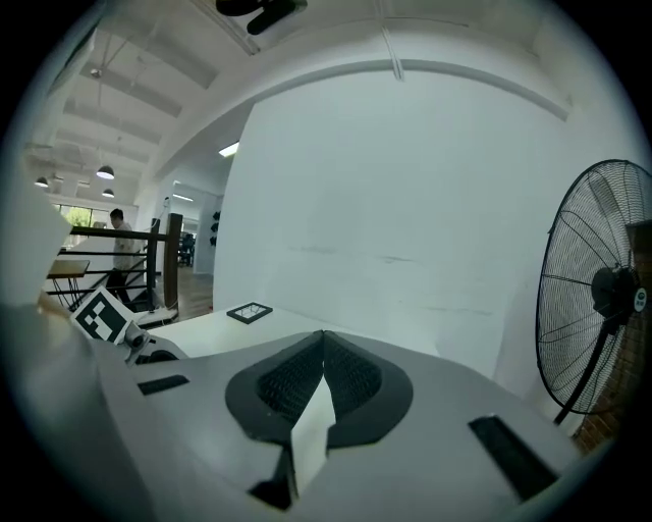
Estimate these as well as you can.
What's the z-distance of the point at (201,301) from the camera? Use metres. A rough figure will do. 2.26
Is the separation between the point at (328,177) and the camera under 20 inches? No
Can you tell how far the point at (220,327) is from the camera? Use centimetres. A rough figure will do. 42
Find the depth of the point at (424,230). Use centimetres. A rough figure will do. 48
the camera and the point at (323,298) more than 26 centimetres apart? Yes
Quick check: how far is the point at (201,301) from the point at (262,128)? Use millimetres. 2848
